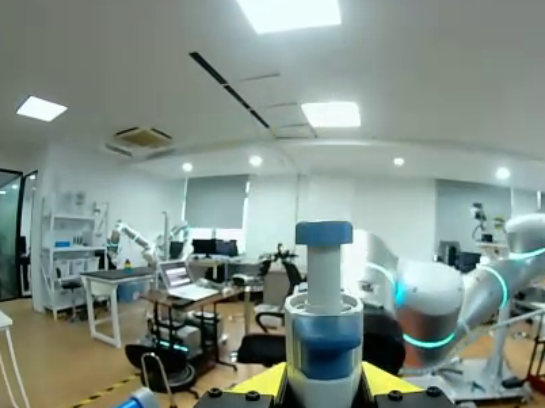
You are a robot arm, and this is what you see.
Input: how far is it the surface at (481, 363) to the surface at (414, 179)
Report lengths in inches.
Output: Looks like 149.0 inches.
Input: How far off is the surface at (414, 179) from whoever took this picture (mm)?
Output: It's 4957 millimeters away.
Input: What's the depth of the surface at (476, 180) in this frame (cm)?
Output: About 448.3 centimeters from the camera.
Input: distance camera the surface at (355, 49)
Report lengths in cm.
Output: Roughly 192.7 centimeters from the viewpoint.
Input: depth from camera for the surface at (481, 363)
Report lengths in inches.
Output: Depth: 70.5 inches.
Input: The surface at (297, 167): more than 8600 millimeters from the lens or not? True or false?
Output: False.
